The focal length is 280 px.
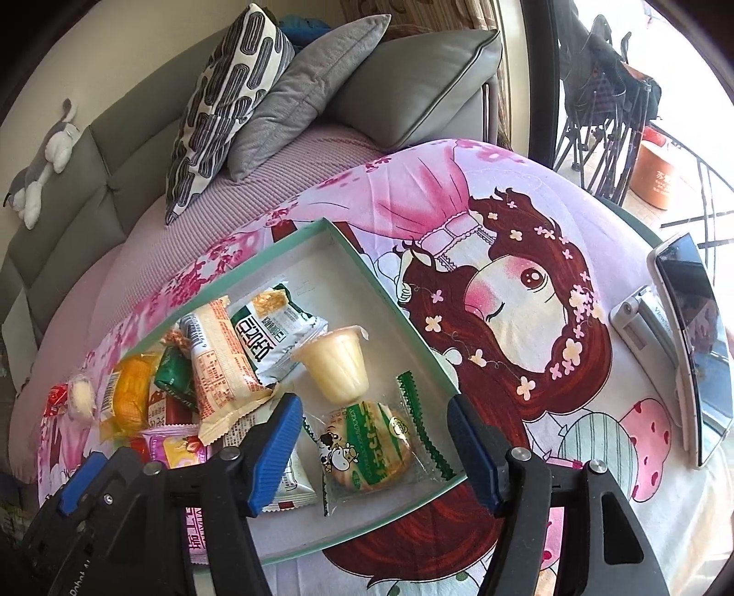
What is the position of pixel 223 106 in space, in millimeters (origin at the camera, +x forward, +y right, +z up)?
(293, -232, 339)

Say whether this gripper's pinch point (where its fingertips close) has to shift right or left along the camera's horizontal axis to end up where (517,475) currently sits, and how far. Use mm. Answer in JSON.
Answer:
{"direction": "right", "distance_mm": 40}

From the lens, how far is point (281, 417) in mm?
93

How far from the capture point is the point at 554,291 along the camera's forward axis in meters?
0.175

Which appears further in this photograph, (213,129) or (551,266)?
(213,129)

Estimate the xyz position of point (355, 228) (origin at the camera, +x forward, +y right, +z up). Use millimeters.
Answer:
(266, -17, 94)

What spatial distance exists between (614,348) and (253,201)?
18.01 inches

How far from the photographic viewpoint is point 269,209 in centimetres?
34.8

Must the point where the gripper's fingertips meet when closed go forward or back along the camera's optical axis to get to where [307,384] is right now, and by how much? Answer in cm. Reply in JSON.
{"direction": "forward", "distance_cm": 5.8}

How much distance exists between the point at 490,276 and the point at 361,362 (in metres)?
0.116

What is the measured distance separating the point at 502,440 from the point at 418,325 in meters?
0.121

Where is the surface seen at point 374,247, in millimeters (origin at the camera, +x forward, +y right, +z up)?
(246, 2, 68)

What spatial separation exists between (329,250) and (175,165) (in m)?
0.395

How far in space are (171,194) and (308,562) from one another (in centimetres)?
57.7

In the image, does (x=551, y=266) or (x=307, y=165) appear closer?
(x=551, y=266)

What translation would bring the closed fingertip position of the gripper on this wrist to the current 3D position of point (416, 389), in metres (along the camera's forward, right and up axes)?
(0.025, 0.024, 0.000)

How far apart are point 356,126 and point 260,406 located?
1.528 feet

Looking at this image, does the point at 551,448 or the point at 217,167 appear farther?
the point at 217,167

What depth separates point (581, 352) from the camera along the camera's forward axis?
150 mm

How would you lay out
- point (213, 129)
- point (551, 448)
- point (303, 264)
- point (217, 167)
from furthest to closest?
1. point (217, 167)
2. point (213, 129)
3. point (303, 264)
4. point (551, 448)

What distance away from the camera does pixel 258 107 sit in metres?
0.349

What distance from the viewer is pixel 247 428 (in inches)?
6.15

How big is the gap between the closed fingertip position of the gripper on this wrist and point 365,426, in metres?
0.020

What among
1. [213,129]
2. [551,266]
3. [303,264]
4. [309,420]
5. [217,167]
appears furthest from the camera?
[217,167]

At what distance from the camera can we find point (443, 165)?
0.968 ft

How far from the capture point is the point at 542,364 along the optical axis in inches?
6.05

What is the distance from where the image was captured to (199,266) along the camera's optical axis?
30.4 centimetres
